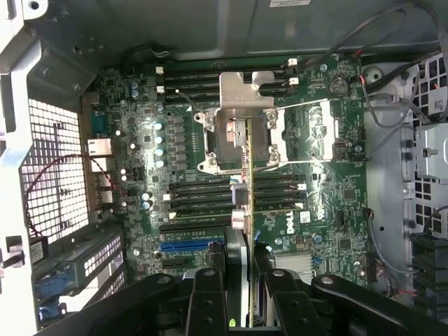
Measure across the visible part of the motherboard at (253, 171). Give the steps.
Real span ≈ 29.1 cm
Edge pixels: (111, 174), (365, 169)
Apparent span = √((365 - 111)² + (174 - 169)²) = 254 px
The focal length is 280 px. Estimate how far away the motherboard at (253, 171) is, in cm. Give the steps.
Depth = focal length × real span / apparent span = 280 × 29.1 / 254 = 32.1 cm
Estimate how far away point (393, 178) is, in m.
0.335
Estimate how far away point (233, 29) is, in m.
0.245
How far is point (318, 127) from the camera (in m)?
0.313
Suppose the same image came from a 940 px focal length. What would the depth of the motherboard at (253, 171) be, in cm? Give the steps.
Depth = focal length × real span / apparent span = 940 × 29.1 / 254 = 107.7 cm
